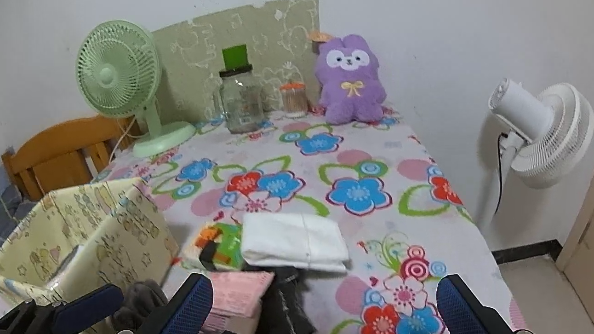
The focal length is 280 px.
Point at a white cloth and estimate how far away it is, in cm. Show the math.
Position in the image: (274, 238)
Opposite edges: (241, 236), (346, 245)
Span in pixels = √((346 − 241)² + (245 − 236)²) = 105 px
Real span ≈ 8.7 cm
Distance from the camera = focal length × real span / span in pixels = 280 × 8.7 / 105 = 23.2 cm
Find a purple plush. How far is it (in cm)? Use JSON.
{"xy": [353, 93], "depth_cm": 53.0}
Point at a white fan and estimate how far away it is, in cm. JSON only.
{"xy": [552, 126], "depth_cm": 47.2}
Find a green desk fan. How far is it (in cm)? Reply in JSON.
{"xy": [118, 66], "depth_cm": 39.2}
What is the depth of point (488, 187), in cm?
82.0
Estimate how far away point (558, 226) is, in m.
0.939
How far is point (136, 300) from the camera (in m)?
0.166
